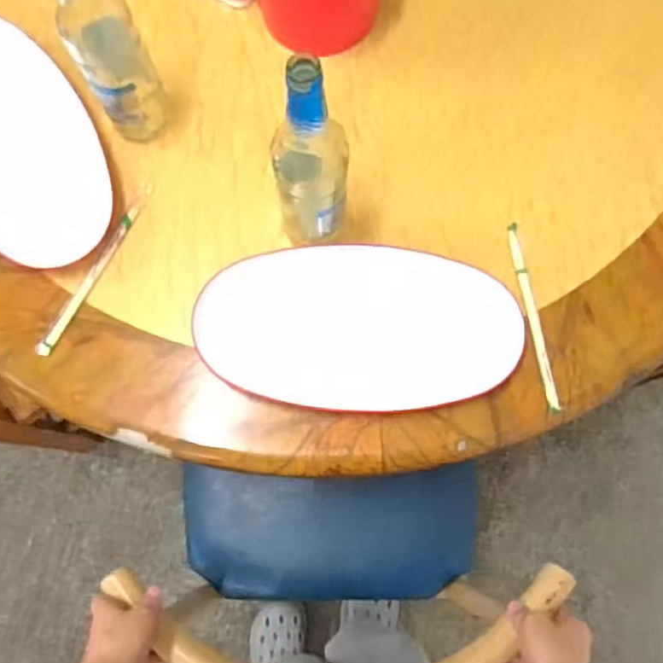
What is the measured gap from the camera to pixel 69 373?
727mm

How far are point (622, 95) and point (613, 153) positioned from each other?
78 millimetres

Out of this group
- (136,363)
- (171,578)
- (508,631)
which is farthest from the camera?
(171,578)

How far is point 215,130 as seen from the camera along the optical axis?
2.596ft

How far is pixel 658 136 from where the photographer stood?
803 millimetres

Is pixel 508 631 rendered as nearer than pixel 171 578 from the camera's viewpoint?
Yes

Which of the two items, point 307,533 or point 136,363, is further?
point 307,533

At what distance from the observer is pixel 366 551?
1.061 meters

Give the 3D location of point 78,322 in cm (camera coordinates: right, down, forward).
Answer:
(-28.2, -1.0, 73.5)

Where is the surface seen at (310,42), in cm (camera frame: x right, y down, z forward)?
(-2.6, -35.2, 81.4)

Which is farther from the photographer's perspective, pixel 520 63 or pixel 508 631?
pixel 520 63

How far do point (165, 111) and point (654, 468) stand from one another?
125.9 centimetres

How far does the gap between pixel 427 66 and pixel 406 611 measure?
1.072 metres

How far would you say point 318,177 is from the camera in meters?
0.677

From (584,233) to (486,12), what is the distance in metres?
0.304

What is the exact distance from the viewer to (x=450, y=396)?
712 mm

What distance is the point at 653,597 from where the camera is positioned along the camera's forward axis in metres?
1.393

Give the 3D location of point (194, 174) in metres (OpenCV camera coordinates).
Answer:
(-0.161, -0.183, 0.776)

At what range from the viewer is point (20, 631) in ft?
4.532

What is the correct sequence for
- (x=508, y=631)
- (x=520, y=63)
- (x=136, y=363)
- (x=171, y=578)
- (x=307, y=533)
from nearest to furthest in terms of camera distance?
1. (x=508, y=631)
2. (x=136, y=363)
3. (x=520, y=63)
4. (x=307, y=533)
5. (x=171, y=578)

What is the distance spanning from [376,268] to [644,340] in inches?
12.12

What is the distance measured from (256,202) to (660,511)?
1175 millimetres

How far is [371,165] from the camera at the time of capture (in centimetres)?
78.1
